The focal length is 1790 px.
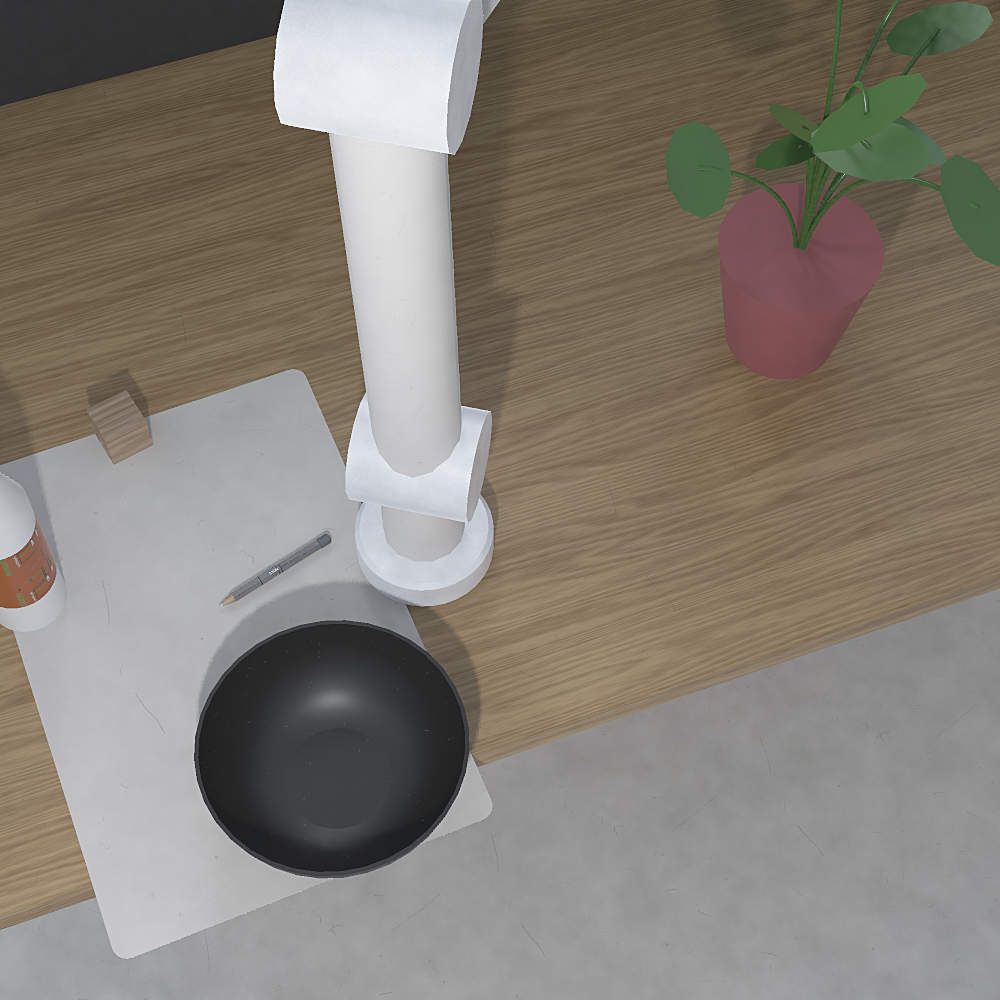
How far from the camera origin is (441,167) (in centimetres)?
99.2

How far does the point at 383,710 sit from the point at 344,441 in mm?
253

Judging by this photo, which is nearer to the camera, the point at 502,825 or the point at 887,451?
the point at 887,451

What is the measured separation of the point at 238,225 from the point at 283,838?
1.923 ft

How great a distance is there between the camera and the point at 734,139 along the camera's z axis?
1663 millimetres

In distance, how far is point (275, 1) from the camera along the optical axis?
1691 millimetres

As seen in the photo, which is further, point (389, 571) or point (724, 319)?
point (724, 319)

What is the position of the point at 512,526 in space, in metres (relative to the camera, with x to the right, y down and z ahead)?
(0.010, 0.021, 1.450)

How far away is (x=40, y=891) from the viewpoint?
129.3cm

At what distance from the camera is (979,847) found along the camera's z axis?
7.046 feet

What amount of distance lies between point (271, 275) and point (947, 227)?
0.608m

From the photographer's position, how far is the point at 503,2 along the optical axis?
1.751m

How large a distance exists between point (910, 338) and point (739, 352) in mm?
155

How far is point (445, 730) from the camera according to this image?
4.325 ft

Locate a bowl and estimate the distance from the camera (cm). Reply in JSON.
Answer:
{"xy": [331, 748], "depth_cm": 134.6}

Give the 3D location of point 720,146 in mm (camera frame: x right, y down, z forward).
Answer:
(170, -273, 1381)

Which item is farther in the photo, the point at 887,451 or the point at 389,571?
the point at 887,451

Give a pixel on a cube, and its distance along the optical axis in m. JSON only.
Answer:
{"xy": [120, 427], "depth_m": 1.452}

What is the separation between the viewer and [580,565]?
1.433m
